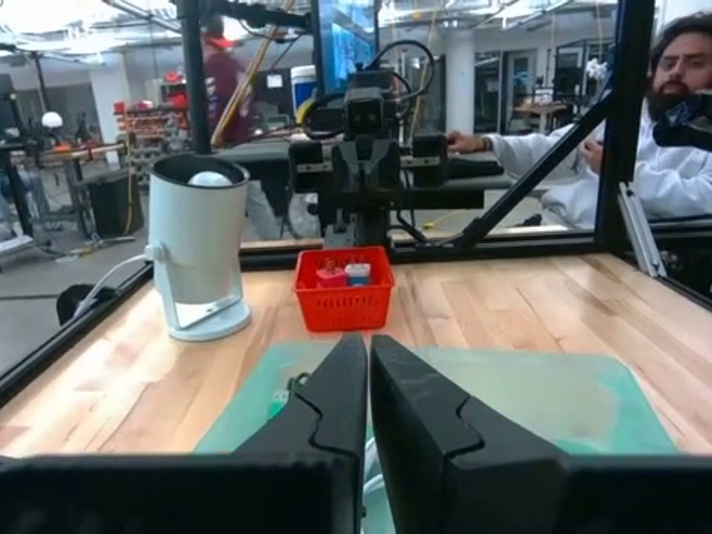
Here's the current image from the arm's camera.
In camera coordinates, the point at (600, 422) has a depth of 31.5 cm.
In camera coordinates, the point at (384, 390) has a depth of 8.5 cm.
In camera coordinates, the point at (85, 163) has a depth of 330.3 cm.
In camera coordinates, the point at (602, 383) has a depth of 35.0 cm.
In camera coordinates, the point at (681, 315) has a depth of 43.3 cm.
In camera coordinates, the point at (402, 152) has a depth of 57.8 cm.
